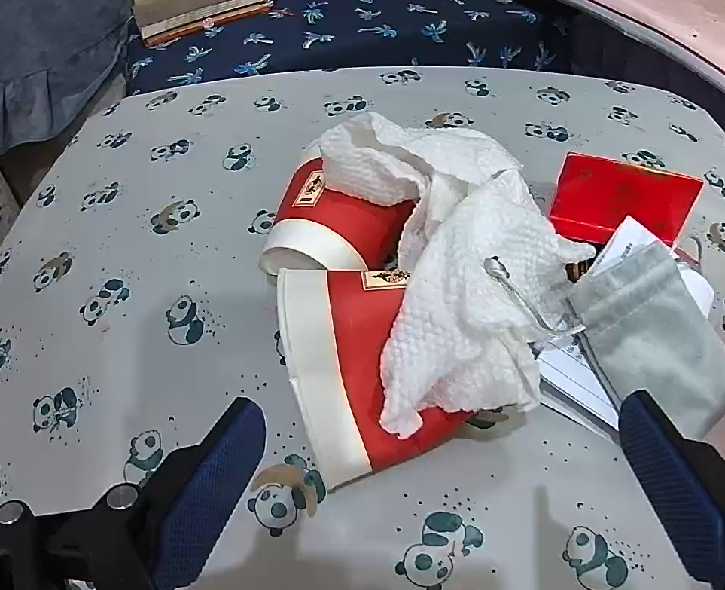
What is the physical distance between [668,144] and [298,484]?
38.5 centimetres

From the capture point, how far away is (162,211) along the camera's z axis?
30.2 centimetres

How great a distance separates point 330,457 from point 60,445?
15.0 cm

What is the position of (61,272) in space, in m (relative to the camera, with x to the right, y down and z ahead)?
(-0.211, -0.011, 0.272)

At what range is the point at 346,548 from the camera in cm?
16.8

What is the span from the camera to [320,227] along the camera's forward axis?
22.5 cm

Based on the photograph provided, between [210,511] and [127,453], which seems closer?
[210,511]

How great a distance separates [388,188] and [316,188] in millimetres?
42

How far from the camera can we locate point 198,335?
0.771 ft

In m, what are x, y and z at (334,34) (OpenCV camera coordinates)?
(-0.048, -0.345, 0.551)

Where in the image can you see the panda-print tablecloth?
(83,258)

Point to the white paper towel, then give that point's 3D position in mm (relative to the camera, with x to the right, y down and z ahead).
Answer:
(467, 266), at (41, -11, 176)

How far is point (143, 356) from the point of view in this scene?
22.9cm

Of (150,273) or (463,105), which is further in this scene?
(463,105)

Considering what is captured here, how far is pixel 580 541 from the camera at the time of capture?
158mm

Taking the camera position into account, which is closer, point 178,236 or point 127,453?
point 127,453

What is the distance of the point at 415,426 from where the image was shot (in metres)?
0.17

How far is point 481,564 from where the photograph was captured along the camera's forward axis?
159 mm

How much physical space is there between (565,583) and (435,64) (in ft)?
2.13
